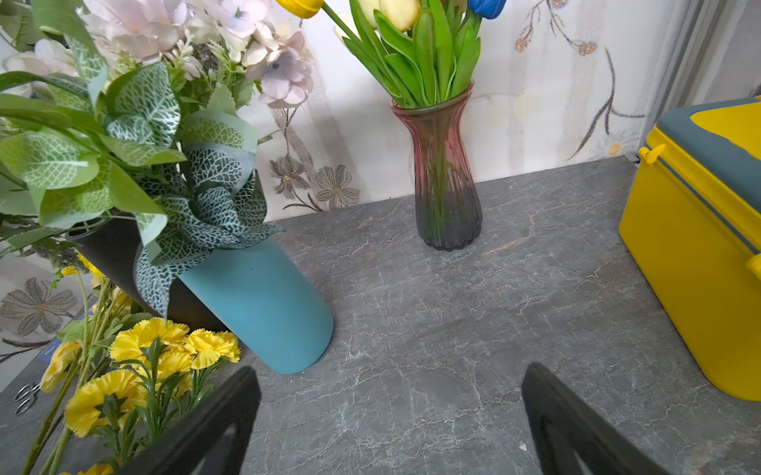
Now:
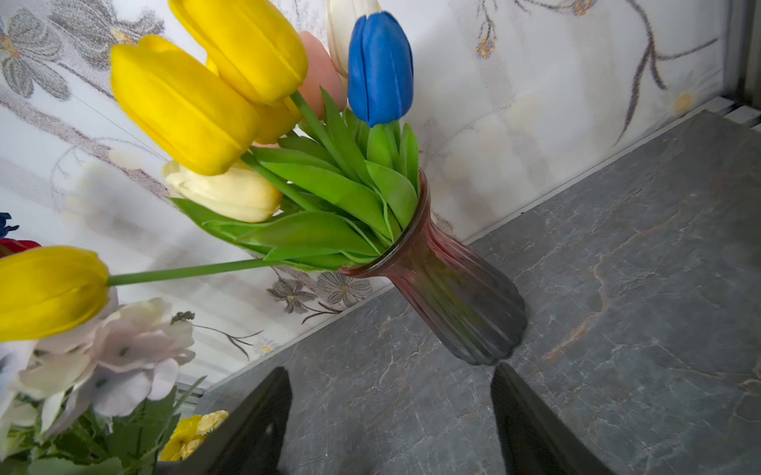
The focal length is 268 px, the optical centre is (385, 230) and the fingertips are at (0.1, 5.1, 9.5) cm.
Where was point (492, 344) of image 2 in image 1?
[454, 236]
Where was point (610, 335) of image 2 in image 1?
[528, 248]
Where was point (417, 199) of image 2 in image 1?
[466, 86]
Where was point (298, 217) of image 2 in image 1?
[412, 44]
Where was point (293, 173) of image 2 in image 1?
[435, 7]
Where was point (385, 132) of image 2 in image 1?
[474, 26]
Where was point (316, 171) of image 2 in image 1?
[443, 15]
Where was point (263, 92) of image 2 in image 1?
out of view
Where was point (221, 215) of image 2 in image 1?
[386, 9]
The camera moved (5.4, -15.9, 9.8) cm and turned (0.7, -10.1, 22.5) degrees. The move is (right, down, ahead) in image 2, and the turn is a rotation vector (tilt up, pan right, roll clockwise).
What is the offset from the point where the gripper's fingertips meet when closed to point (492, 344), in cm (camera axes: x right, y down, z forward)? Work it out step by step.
Match in image 1: (454, 236)
Lens distortion: small
Without the rotation = (454, 236) rotated by (-0.7, 10.1, -22.5) degrees = (503, 202)
Parallax in y = 202 − 344 = -142 px
Pixels from centre = 202 − 230 = -28 px
Depth = (focal length × move down − pixels from centre × move ahead) ÷ parallax = (268 × (-15.9) − (-28) × 9.8) ÷ (-142) = (-4261.2 − (-274.4)) ÷ (-142) = -3986.8 ÷ (-142) = 28.1 cm
Right of the camera ≈ 11.2 cm
Down from the camera ≈ 11.2 cm
Offset = (right, down, depth) − fingertips = (11.2, 11.2, 28.1) − (0.1, 5.1, 9.5) = (11.1, 6.1, 18.6) cm
Is that point where the fingertips would close? no
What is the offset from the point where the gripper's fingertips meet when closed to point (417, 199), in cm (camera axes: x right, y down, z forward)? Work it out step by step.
Match in image 1: (466, 86)
Lens distortion: small, but non-square pixels can throw off triangulation
Depth by eye ≈ 18.5 cm
Right of the camera = (x − centre x) × depth ÷ focal length = (417 − 385) × 18.5 ÷ 268 = 2.2 cm
Down from the camera = (y − centre y) × depth ÷ focal length = (199 − 230) × 18.5 ÷ 268 = -2.1 cm
Offset = (right, down, depth) − fingertips = (2.2, -2.1, 18.5) − (0.1, 5.1, 9.5) = (2.1, -7.2, 9.0) cm
Is that point where the fingertips would close? no
